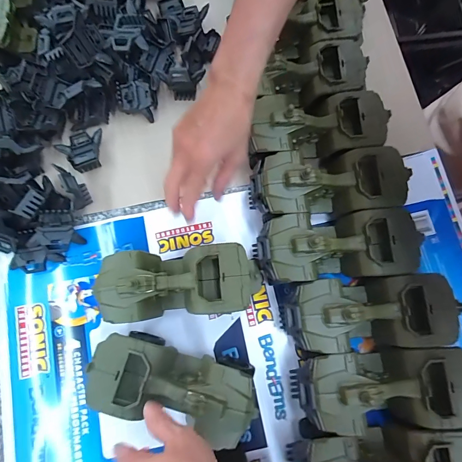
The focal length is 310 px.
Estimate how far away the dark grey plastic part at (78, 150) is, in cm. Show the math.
Endpoints: (53, 145), (100, 145)
True size: about 6.7 cm
Size in pixels = 100 - 53 = 47 px
Depth = focal length * true size / size in pixels = 310 * 6.7 / 47 = 44.2 cm
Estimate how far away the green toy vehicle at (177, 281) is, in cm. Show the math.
Endpoints: (93, 291), (261, 275)
True size: about 20.4 cm
Size in pixels = sqrt((261 - 93)^2 + (291 - 275)^2) = 169 px
Depth = focal length * true size / size in pixels = 310 * 20.4 / 169 = 37.4 cm
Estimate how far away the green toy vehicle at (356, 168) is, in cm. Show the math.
Endpoints: (250, 183), (410, 175)
True size: about 20.8 cm
Size in pixels = sqrt((410 - 250)^2 + (183 - 175)^2) = 160 px
Depth = focal length * true size / size in pixels = 310 * 20.8 / 160 = 40.3 cm
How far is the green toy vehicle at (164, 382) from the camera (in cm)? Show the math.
Endpoints: (89, 363), (256, 416)
True size: about 19.6 cm
Size in pixels = sqrt((256 - 89)^2 + (416 - 363)^2) = 175 px
Depth = focal length * true size / size in pixels = 310 * 19.6 / 175 = 34.7 cm
